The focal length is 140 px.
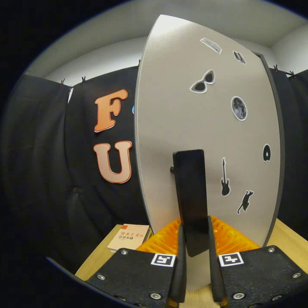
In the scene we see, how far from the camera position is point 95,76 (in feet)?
3.035

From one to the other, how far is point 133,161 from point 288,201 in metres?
1.145

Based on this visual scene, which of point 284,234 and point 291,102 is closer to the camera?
point 284,234

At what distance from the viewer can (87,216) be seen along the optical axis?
0.921m

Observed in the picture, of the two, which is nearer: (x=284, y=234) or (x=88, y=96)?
(x=284, y=234)

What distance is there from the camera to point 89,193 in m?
0.927

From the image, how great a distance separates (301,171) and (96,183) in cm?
147.5

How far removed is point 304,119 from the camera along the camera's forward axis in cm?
52.5

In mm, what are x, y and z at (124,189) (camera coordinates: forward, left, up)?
(843, 196, -247)

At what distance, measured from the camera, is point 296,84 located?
1.684 feet

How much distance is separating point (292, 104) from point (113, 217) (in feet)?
5.324

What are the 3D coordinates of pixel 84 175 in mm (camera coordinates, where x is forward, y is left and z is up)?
(929, 523, -169)

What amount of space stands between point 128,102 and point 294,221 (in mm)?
1624

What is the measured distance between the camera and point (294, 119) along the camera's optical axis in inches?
22.81

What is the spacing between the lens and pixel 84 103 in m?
0.926

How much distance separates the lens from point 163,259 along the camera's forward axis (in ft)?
0.212
